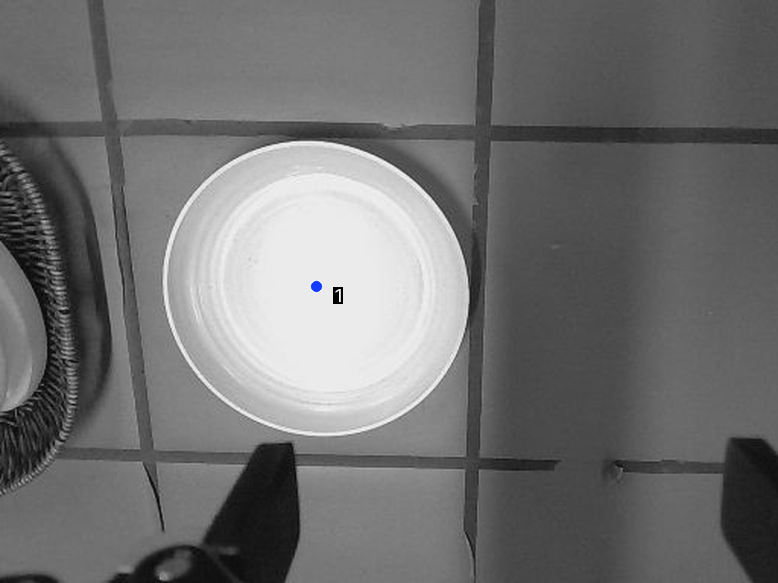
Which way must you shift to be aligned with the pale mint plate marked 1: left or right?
left
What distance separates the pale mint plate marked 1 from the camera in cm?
approx. 47.4 centimetres
